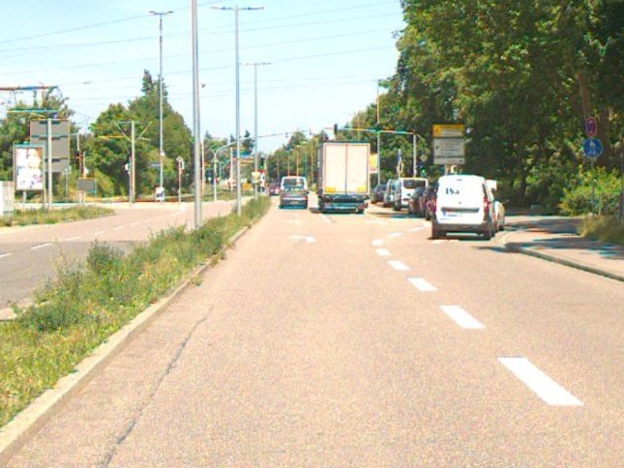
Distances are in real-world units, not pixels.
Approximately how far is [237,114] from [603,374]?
5472cm

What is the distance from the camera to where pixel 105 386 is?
39.3ft

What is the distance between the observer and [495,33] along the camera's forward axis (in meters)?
71.5

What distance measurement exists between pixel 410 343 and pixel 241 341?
1.67 metres

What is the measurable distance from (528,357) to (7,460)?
23.0ft

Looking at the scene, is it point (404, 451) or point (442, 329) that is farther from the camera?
point (442, 329)

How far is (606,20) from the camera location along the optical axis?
40.6m

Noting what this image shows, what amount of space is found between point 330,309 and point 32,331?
5.86m

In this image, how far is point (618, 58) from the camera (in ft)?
133

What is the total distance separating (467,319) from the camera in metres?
18.3

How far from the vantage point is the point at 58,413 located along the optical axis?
10269mm

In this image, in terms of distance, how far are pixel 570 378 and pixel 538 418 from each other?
2187 mm

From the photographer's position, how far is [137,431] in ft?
32.4

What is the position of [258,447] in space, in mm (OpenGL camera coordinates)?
(-317, -1204, -9296)

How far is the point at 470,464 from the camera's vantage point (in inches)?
351

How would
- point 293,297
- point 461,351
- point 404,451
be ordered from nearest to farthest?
1. point 404,451
2. point 461,351
3. point 293,297

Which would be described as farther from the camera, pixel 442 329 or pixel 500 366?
pixel 442 329

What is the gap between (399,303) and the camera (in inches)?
810

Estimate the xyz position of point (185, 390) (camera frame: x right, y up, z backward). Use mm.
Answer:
(-958, -1124, -11847)

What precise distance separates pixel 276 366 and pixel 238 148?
5427 cm

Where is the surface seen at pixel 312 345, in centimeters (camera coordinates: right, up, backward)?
(0, -103, -1522)

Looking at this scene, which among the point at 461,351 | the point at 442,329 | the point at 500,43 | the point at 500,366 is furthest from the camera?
the point at 500,43

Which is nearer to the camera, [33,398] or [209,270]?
[33,398]
